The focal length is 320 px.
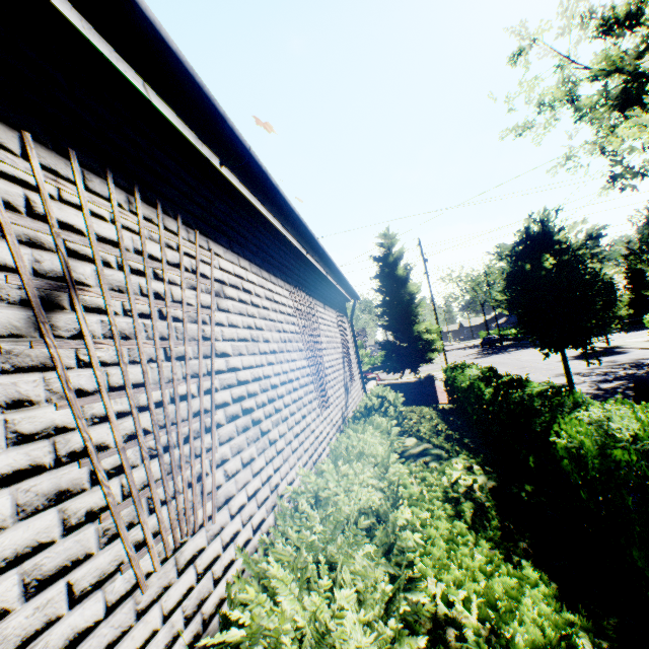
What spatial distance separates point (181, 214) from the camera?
2229 millimetres

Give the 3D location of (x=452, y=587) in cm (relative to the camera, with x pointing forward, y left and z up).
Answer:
(267, -106, -217)

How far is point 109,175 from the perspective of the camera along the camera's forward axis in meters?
1.62

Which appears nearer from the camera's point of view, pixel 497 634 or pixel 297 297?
pixel 497 634

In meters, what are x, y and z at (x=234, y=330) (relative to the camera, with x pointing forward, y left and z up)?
(2.65, 0.73, -0.05)

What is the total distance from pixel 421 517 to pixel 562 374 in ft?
54.7

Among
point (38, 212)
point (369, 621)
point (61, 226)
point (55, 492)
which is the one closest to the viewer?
point (55, 492)

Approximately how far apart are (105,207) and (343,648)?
7.89 feet

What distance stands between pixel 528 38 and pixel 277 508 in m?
28.2

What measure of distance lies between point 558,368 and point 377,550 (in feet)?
69.1

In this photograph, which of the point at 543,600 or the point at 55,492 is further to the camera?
the point at 543,600

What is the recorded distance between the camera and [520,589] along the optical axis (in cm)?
292

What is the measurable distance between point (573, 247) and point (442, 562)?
10248 mm

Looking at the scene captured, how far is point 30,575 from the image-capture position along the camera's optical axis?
1.01m

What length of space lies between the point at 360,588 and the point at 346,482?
2.99 ft

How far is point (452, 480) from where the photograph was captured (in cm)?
524

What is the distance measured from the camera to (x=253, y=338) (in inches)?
117

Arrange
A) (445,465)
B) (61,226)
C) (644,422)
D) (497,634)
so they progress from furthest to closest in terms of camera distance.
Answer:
(445,465)
(644,422)
(497,634)
(61,226)

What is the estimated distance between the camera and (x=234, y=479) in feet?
7.24

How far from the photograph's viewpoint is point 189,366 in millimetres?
1931

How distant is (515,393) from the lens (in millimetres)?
6809

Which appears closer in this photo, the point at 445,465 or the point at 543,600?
the point at 543,600

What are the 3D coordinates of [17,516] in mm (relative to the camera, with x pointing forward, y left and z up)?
(1006, 951, -596)
